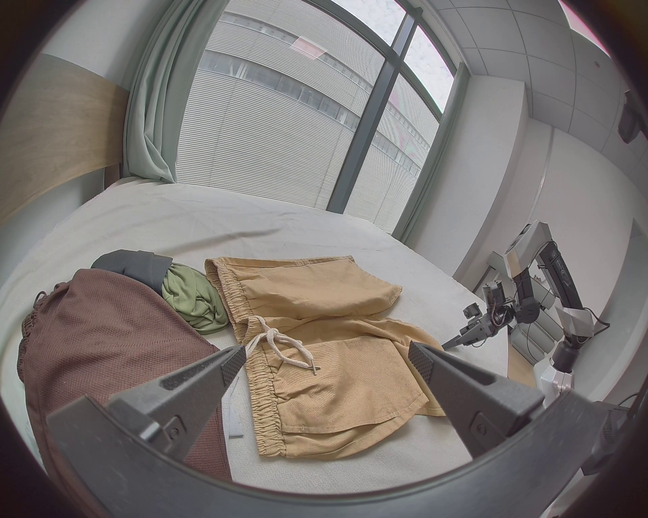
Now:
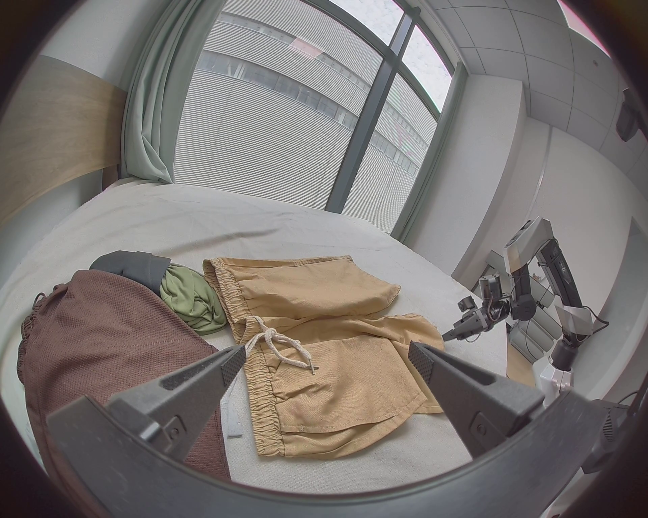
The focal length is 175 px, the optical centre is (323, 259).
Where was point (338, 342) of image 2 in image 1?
[340, 342]
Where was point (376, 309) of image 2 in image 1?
[378, 309]
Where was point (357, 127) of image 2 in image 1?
[359, 127]
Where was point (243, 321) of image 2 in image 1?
[245, 321]
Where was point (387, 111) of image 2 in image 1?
[389, 111]
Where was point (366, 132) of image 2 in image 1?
[367, 133]
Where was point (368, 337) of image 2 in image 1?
[370, 337]
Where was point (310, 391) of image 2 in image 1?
[311, 392]
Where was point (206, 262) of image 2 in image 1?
[207, 262]
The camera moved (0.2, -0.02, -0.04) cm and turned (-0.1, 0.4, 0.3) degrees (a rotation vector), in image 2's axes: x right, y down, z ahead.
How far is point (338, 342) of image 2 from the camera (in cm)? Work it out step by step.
Match in image 1: (340, 342)
Lens distortion: small
Corrected for the turn = (340, 342) rotated by (0.1, -0.4, -0.3) degrees = (339, 341)
Parallax in x = 339 - 338 = 1 px, too small to triangulate
Depth ≈ 28.8 cm
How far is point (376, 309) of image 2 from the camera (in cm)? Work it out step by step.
Match in image 1: (378, 309)
Lens distortion: small
Corrected for the turn = (378, 309) rotated by (0.1, -0.4, -0.3) degrees = (377, 308)
Parallax in x = 377 - 376 = 1 px, too small to triangulate
Depth ≈ 39.9 cm
